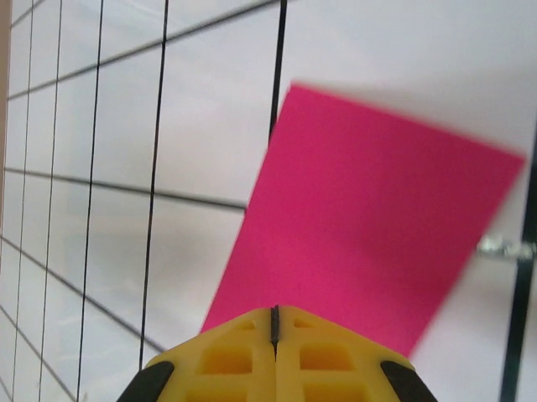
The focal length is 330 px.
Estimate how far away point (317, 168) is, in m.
0.139
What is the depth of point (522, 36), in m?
0.096
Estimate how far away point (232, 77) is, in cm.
17.4
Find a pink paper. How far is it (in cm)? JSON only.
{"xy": [373, 204], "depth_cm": 12.3}
